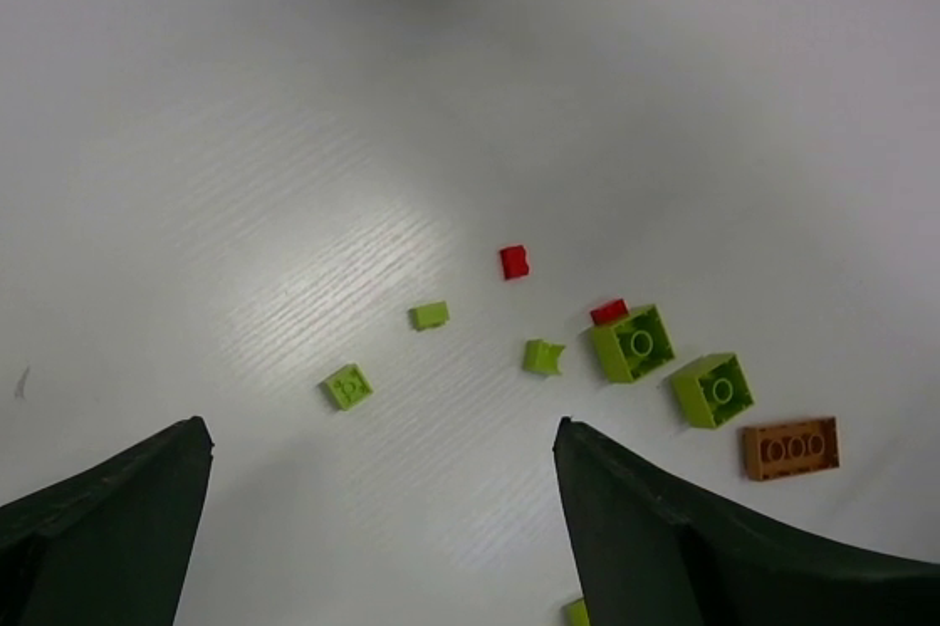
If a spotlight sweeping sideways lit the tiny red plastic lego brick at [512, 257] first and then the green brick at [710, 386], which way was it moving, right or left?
Right
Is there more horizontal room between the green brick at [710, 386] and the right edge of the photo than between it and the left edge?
No
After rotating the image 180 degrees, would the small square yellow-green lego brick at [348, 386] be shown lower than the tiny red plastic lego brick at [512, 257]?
No
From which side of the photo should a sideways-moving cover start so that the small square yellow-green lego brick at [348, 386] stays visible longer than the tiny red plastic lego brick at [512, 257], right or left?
Right
